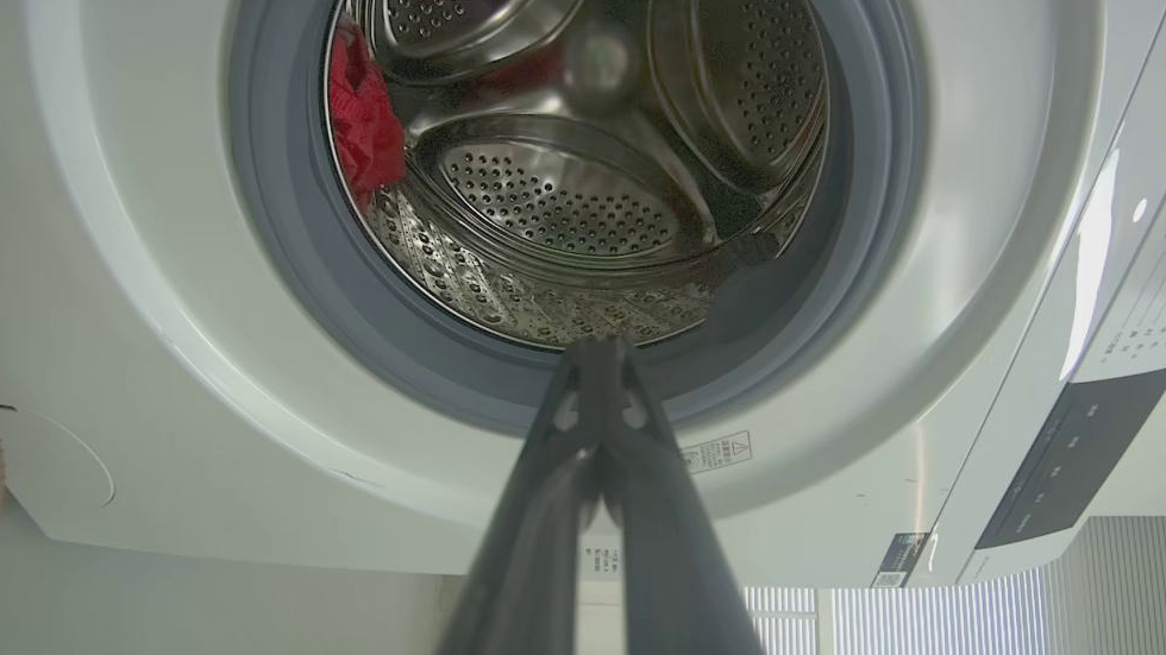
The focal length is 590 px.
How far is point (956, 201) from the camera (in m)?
0.29
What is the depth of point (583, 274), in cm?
77.1
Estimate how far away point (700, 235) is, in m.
0.73
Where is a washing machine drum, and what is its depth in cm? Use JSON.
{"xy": [653, 189], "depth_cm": 70.8}
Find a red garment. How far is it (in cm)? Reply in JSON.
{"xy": [368, 130], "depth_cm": 44.5}
